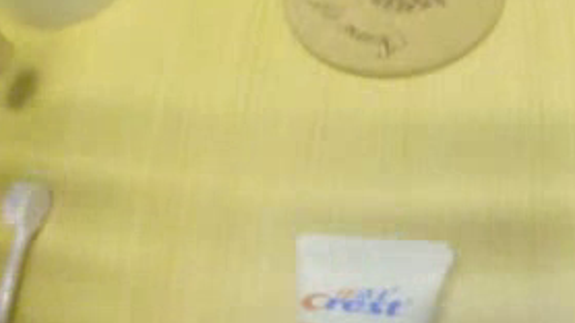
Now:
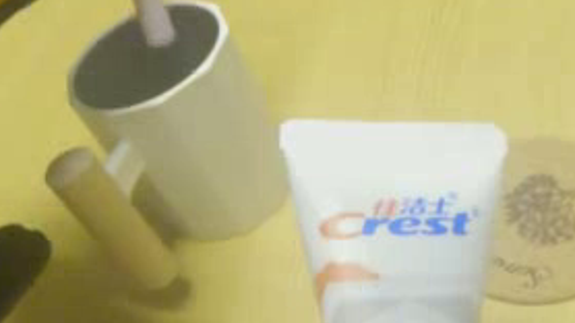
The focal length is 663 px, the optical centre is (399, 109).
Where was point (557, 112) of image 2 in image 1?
out of view
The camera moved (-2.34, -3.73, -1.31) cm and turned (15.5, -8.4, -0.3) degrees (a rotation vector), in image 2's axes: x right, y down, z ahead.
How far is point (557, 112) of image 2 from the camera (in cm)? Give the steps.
Same point in image 1: out of view, so can't triangulate
Depth ≈ 34.0 cm
